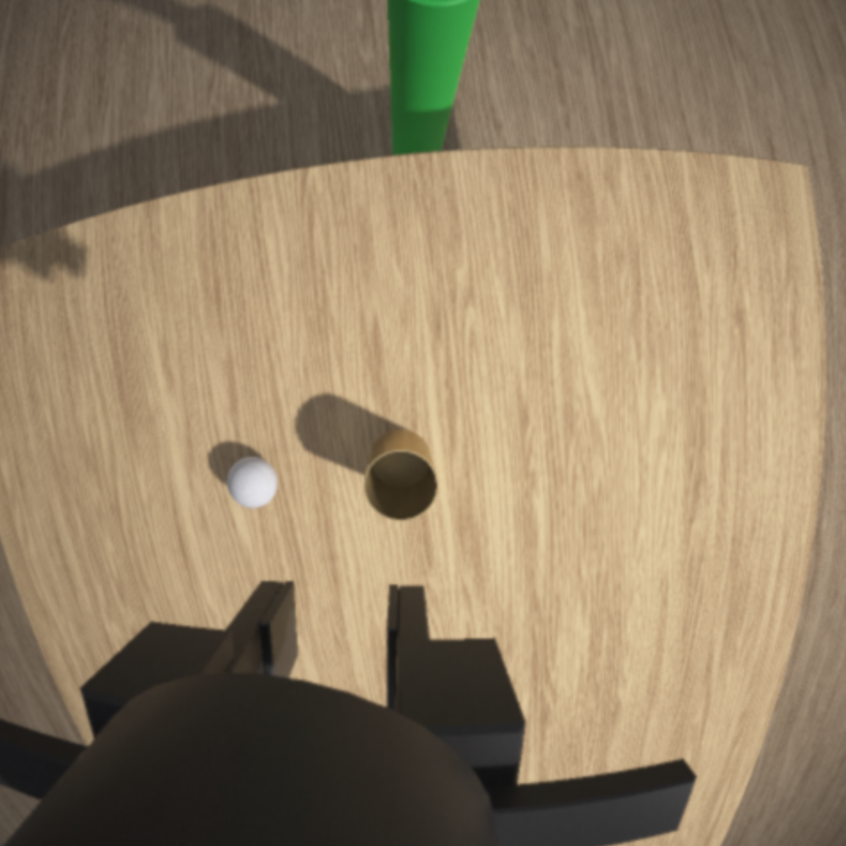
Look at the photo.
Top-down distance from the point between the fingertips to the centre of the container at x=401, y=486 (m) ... 0.04
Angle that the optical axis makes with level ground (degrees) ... 79
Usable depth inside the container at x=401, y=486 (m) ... 0.07
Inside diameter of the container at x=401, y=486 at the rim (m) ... 0.05
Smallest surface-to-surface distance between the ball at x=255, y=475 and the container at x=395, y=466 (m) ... 0.08
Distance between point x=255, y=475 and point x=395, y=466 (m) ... 0.12
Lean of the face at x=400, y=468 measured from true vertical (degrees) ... 90
